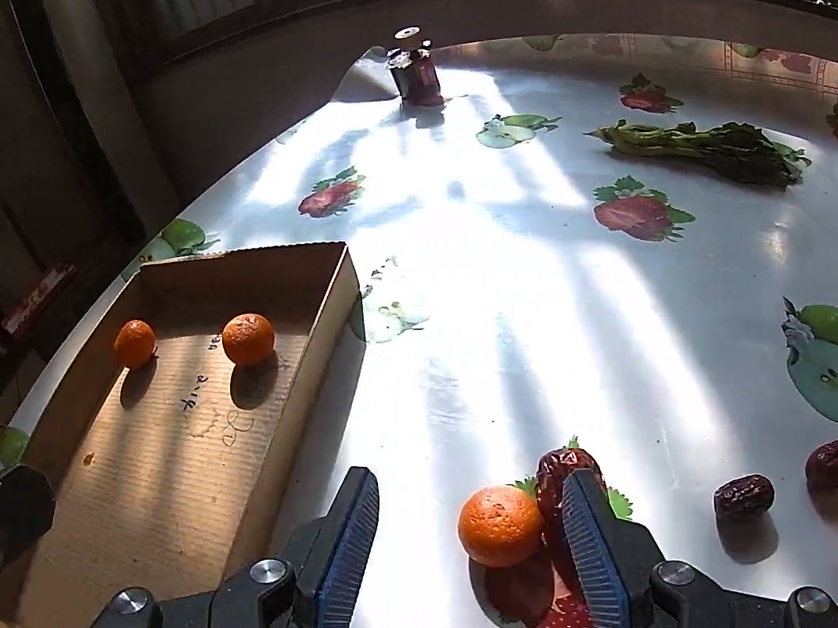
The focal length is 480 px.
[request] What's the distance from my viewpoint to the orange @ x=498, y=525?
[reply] 17.0 centimeters
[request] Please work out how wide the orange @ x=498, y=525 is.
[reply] 3.2 centimeters
